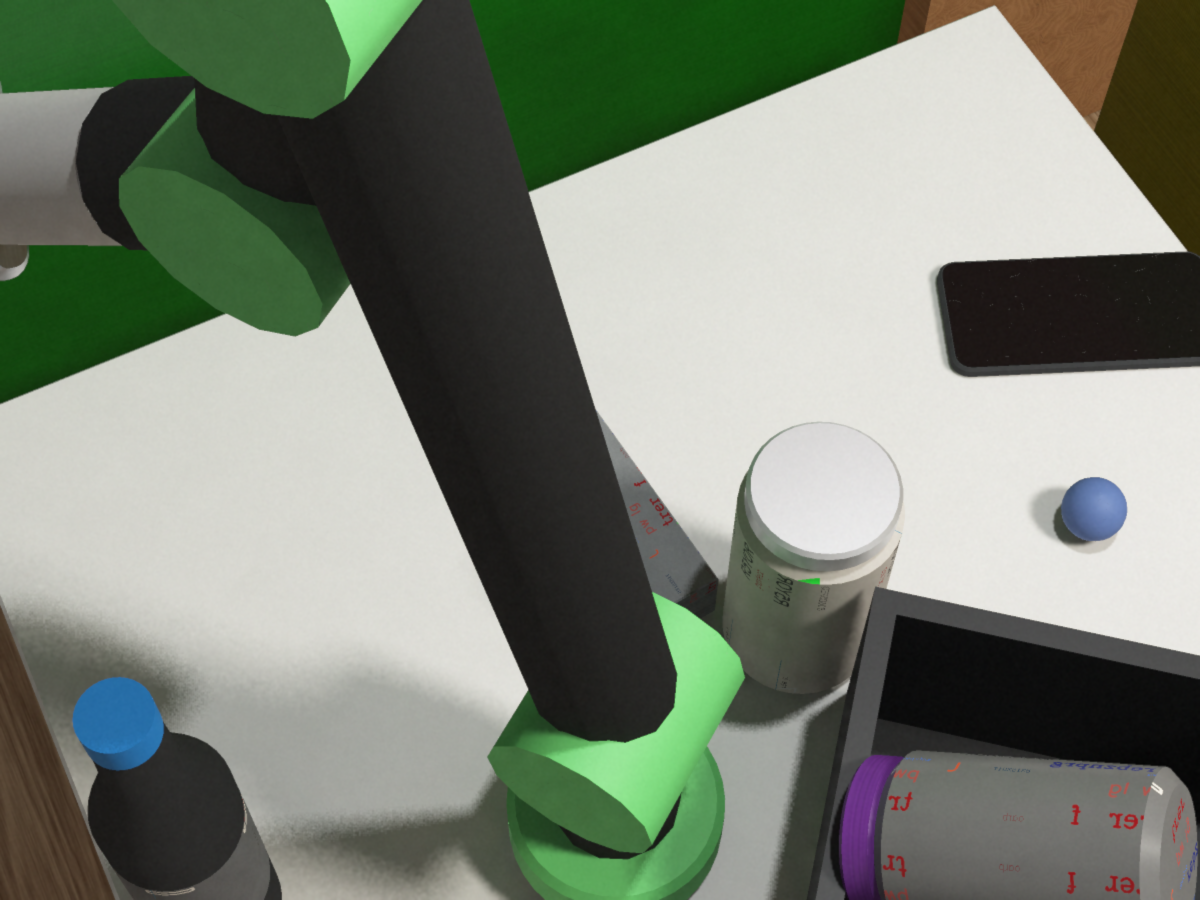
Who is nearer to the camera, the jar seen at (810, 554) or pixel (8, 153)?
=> Pixel (8, 153).
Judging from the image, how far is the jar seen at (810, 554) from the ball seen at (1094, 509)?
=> 21.2 centimeters.
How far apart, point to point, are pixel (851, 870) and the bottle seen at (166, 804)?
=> 27.3 centimeters.
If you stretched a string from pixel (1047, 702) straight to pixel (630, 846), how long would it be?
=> 21.6 centimeters.
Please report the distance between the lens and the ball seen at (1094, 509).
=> 101.1 centimeters.
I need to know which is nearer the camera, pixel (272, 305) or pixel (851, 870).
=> Pixel (272, 305).
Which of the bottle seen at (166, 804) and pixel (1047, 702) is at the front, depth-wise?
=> The bottle seen at (166, 804).
